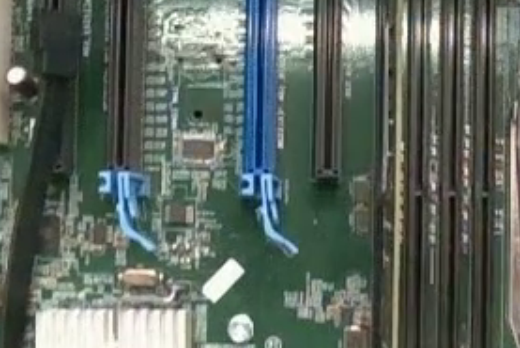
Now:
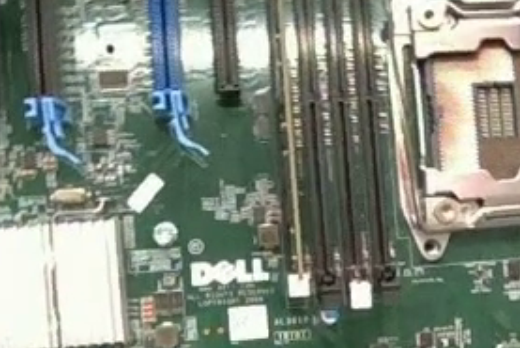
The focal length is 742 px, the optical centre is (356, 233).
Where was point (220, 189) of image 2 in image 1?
[306, 283]
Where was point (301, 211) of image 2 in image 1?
[395, 319]
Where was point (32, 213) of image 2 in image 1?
[98, 292]
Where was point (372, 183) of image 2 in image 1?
[479, 292]
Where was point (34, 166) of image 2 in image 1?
[104, 240]
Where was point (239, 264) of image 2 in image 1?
out of view
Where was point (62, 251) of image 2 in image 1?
[126, 340]
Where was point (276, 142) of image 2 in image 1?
[375, 238]
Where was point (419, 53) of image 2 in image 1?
out of view
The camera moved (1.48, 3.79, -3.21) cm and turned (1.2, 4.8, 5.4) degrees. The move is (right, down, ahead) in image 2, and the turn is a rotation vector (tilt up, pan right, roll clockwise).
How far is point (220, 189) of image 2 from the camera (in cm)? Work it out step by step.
Same point in image 1: (306, 283)
Lens distortion: small
Without the rotation = (306, 283) rotated by (-1.2, -4.8, -5.4) degrees = (249, 307)
Shift in y = 307 - 189 = 118 px
Pixels from centre = 307 - 233 = 74 px
Depth = (focal length * move down - pixels from centre * move ahead) / shift = (742 * 3.79 - 74 * (-3.21)) / 118 = (2812.18 - (-237.54)) / 118 = 3049.72 / 118 = 25.8 cm
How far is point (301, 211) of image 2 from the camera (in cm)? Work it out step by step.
Same point in image 1: (395, 319)
Lens distortion: small
Without the rotation = (395, 319) rotated by (-1.2, -4.8, -5.4) degrees = (342, 334)
Shift in y = 334 - 211 = 123 px
Pixels from centre = 334 - 233 = 101 px
Depth = (focal length * move down - pixels from centre * move ahead) / shift = (742 * 3.79 - 101 * (-3.21)) / 123 = (2812.18 - (-324.21)) / 123 = 3136.39 / 123 = 25.5 cm
